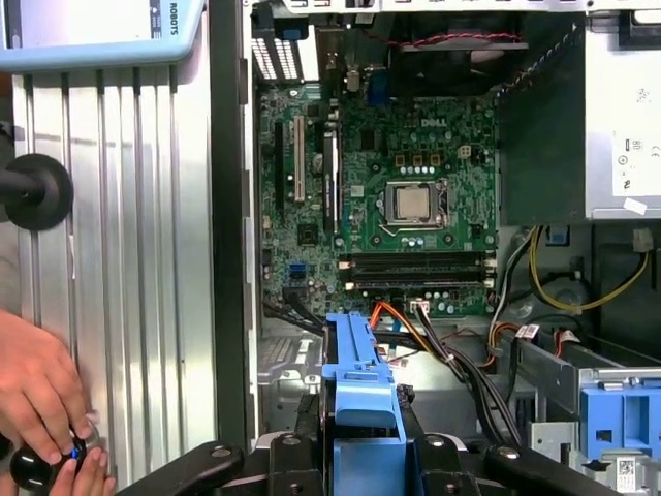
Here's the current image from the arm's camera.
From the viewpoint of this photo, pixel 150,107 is 17.5 inches away.
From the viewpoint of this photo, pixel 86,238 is 17.7 inches away.
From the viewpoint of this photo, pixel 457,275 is 16.5 inches away.
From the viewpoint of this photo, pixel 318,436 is 4.9 inches away.
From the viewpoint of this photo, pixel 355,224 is 16.8 inches away.
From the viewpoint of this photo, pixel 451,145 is 16.7 inches away.
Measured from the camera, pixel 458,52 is 11.5 inches away.
